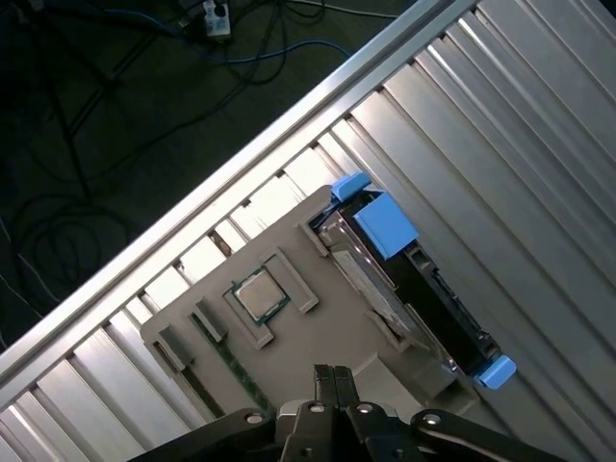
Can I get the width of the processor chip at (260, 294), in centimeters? approximately 3.3 centimeters
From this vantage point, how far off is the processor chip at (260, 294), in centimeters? approximately 31.1 centimeters
